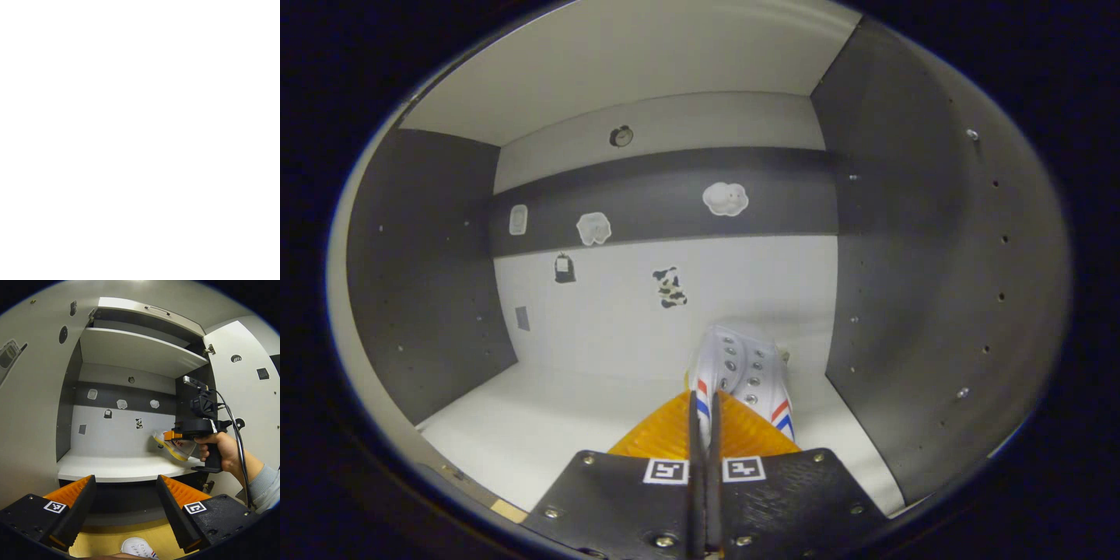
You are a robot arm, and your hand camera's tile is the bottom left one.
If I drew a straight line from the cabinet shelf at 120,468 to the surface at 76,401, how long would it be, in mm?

340

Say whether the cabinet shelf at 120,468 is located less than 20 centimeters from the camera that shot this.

No.

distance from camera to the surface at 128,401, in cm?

52.5

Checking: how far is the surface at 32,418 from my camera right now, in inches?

4.2

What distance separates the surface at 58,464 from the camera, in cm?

24.7

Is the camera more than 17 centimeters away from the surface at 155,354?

Yes.

